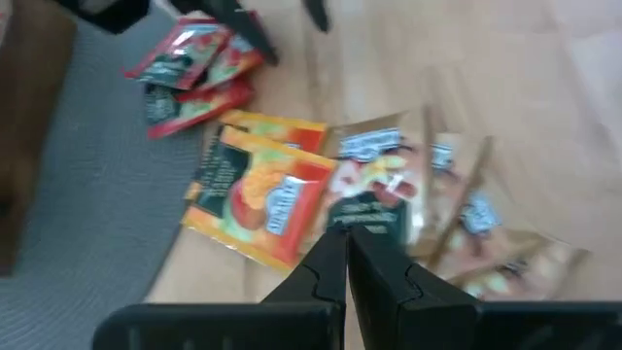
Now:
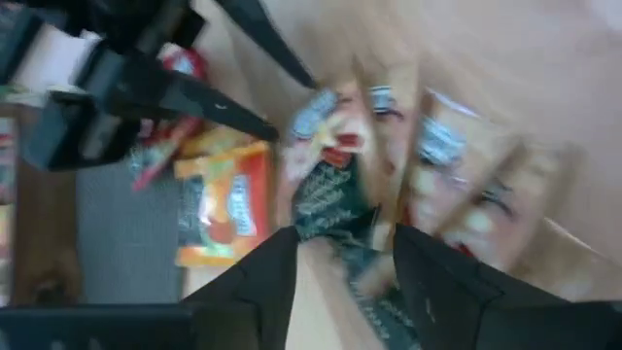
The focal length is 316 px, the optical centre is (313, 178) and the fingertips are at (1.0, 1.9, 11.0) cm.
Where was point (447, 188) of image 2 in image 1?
[474, 251]
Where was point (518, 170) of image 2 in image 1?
[538, 255]
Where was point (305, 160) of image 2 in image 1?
[352, 182]
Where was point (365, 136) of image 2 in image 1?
[420, 190]
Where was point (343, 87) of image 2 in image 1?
[408, 133]
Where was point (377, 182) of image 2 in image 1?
[421, 232]
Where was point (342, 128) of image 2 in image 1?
[399, 173]
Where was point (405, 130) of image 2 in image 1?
[455, 194]
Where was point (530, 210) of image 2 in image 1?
[539, 285]
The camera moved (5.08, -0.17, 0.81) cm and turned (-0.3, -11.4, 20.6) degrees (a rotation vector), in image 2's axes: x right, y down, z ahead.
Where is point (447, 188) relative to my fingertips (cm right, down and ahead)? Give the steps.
Same point in image 1: (474, 251)
Lens distortion: small
Corrected for the turn = (474, 251) rotated by (0.3, 11.4, -20.6) degrees = (581, 177)
Parallax in x = 581 − 447 = 134 px
Pixels from centre = 581 − 313 = 268 px
Depth = (focal length × move right − pixels from centre × move ahead) / parallax = (316 × 5.08 − 268 × 0.81) / 134 = (1605.28 − 217.08) / 134 = 1388.2 / 134 = 10.4 cm
Right of the camera = (x − centre x) × depth / focal length = (447 − 313) × 10.4 / 316 = 4.4 cm
Down from the camera = (y − centre y) × depth / focal length = (188 − 178) × 10.4 / 316 = 0.3 cm
Offset = (right, down, depth) − fingertips = (4.4, 0.3, 10.4) − (1.0, 1.9, 11.0) = (3.4, -1.6, -0.6) cm
Is that point where the fingertips would close? maybe
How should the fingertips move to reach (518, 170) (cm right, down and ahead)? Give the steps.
Same point in image 1: (538, 255)
Lens distortion: small
Corrected for the turn = (538, 255) rotated by (0.3, 11.4, -20.6) degrees = (665, 155)
Parallax in x = 665 − 518 = 147 px
Pixels from centre = 665 − 313 = 352 px
Depth = (focal length × move right − pixels from centre × move ahead) / parallax = (316 × 5.08 − 352 × 0.81) / 147 = (1605.28 − 285.12) / 147 = 1320.16 / 147 = 9.0 cm
Right of the camera = (x − centre x) × depth / focal length = (518 − 313) × 9.0 / 316 = 5.8 cm
Down from the camera = (y − centre y) × depth / focal length = (170 − 178) × 9.0 / 316 = -0.2 cm
Offset = (right, down, depth) − fingertips = (5.8, -0.2, 9.0) − (1.0, 1.9, 11.0) = (4.8, -2.1, -2.0) cm
Is that point where the fingertips would close? no
